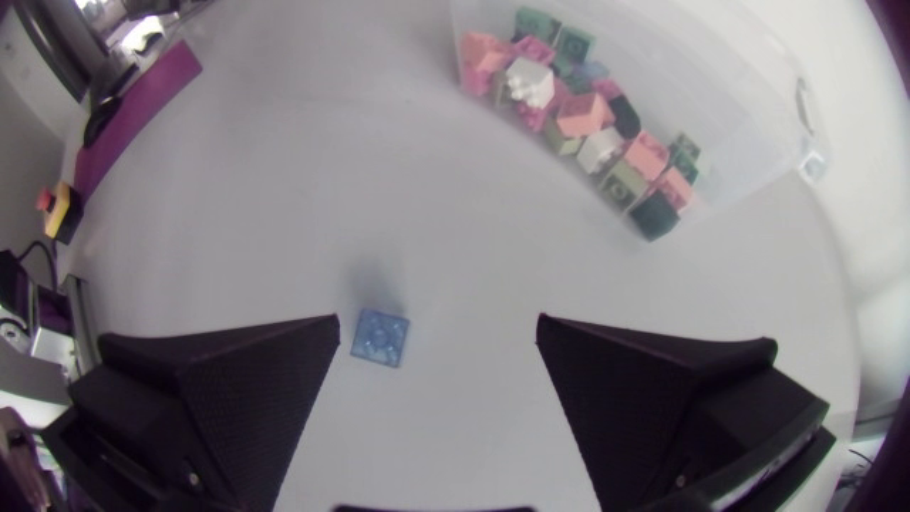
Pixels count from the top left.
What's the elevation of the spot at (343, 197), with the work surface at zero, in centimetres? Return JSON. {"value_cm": 0.0}
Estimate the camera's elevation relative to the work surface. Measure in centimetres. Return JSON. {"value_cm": 22.2}
